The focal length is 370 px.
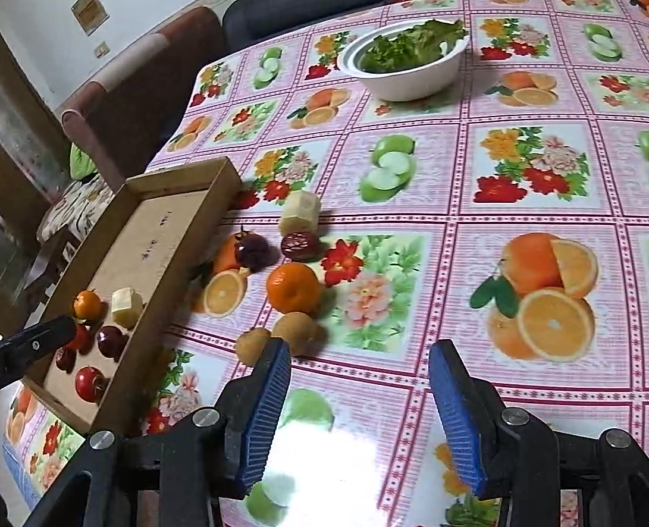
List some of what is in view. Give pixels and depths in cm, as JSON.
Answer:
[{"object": "pale stub", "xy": [298, 213], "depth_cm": 28.3}]

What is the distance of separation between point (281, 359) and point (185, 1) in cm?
223.6

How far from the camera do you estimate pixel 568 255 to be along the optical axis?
0.194 meters

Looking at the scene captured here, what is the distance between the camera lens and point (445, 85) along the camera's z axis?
1.113 ft

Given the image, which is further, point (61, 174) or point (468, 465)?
point (61, 174)

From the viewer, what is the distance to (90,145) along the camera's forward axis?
1.197 m

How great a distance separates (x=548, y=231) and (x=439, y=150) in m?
0.127

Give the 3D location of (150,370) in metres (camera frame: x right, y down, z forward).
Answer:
(-0.148, 0.090, 0.276)

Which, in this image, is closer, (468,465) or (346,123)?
(468,465)

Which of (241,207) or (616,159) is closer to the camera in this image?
(616,159)

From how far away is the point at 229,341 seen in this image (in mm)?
265

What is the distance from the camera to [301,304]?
23.5cm

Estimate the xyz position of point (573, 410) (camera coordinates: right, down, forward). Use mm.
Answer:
(124, 76, 143)

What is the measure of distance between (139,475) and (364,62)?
0.420 m

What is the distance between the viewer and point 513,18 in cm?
36.2

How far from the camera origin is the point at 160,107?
1403 millimetres

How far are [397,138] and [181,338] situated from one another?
0.265 m

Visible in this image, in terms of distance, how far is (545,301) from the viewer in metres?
0.185
